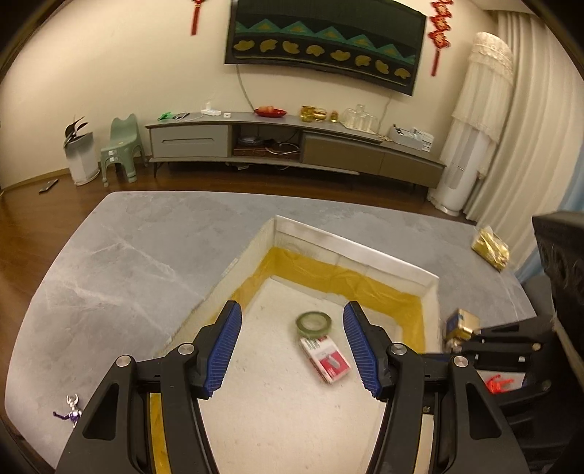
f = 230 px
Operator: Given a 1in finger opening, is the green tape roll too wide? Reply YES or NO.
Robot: YES
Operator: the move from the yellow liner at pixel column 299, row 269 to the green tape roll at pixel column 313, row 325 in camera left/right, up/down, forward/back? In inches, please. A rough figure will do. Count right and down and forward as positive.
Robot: (1, 3, -1)
